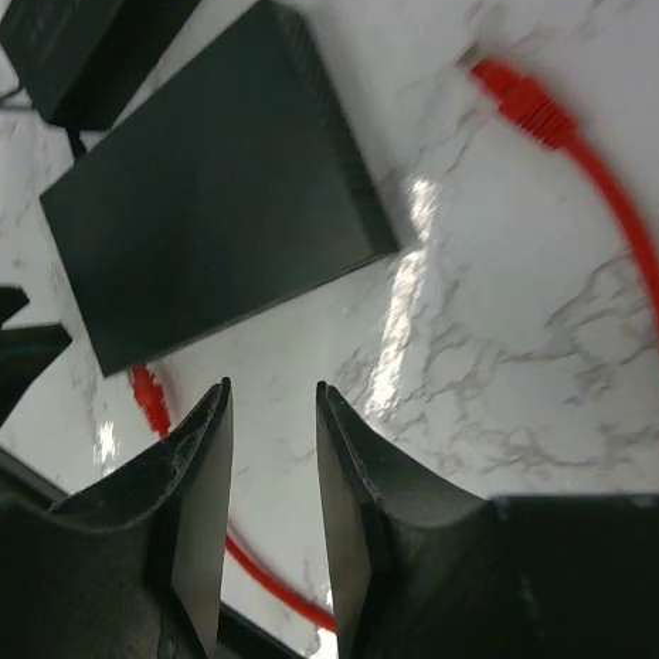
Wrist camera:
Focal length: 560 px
depth of the smaller black box at column 82, row 41
Give it in inches.
9.0
Should the TCP slide left or right to align with the smaller black box at column 82, row 41?
left
